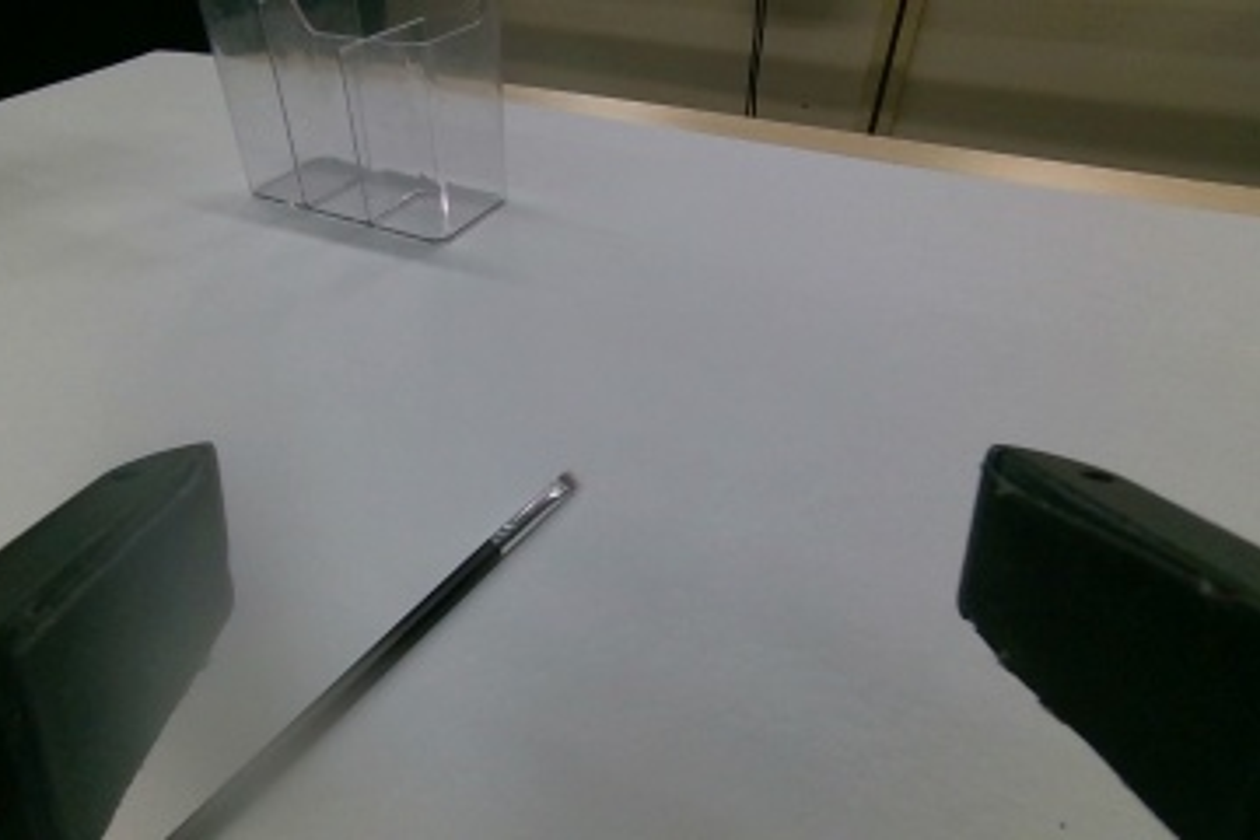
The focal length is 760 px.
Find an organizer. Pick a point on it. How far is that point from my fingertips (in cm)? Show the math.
Where the fingertips would meet: at (583, 462), depth: about 11.2 cm
Organizer: at (358, 78), depth: about 31.3 cm
Ahead = object depth - fingertip depth = 31.3 - 11.2 = 20.1 cm
Right of the fingertips: about -7.7 cm
Down from the fingertips: about -14.7 cm
Distance = sqrt(ahead^2 + right^2 + down^2) = sqrt(20.1^2 + (-7.7)^2 + (-14.7)^2) = 26.1 cm
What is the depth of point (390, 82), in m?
0.306
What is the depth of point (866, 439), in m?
0.233
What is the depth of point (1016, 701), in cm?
16.6
